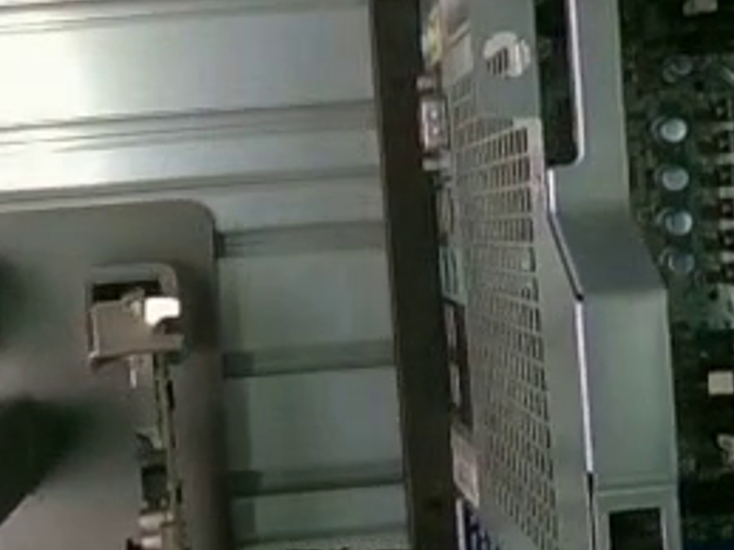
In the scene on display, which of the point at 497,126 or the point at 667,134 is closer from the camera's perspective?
the point at 497,126

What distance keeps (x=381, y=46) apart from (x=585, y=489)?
7.20 inches

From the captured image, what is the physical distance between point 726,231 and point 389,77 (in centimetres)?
11.7

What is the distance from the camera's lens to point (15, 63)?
0.358 meters

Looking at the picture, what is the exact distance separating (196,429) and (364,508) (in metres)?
0.062

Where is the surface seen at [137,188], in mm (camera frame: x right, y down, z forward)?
(-76, -28, 363)

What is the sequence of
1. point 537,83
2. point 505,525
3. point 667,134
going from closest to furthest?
point 537,83, point 505,525, point 667,134

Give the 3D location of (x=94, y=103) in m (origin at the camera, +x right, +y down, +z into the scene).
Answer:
(-0.089, -0.056, 0.360)

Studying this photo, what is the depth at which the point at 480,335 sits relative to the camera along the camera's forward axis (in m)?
0.297

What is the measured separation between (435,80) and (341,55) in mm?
46

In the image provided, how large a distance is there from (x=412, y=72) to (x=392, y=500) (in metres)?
0.140

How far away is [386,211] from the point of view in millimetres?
353

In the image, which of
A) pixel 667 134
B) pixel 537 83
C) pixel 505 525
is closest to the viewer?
pixel 537 83

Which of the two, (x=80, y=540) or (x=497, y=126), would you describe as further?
(x=80, y=540)

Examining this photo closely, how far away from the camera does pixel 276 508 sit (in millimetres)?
371

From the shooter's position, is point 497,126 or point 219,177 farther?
point 219,177

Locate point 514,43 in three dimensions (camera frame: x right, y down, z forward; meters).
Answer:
(0.028, -0.045, 0.217)

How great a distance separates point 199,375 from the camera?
363 millimetres

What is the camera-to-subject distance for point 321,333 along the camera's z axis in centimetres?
37.0

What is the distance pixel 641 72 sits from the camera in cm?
35.5

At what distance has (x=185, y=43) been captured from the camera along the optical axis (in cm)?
36.2

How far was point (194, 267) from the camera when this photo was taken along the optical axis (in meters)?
0.361

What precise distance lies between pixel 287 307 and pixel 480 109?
0.164m
